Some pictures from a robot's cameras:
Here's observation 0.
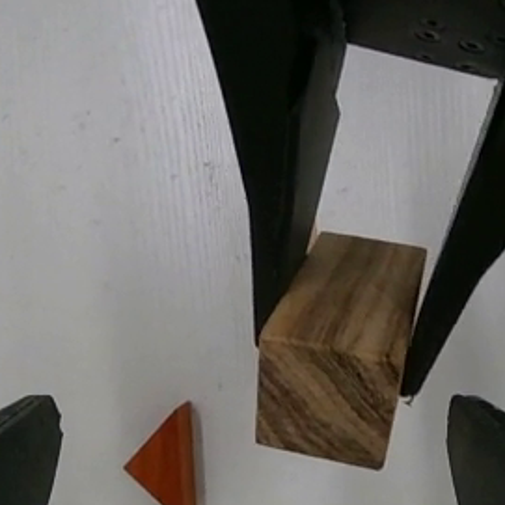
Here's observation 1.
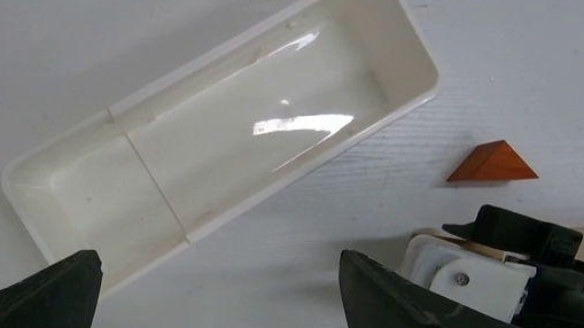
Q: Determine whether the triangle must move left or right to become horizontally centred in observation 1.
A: left
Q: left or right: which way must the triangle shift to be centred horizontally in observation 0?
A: right
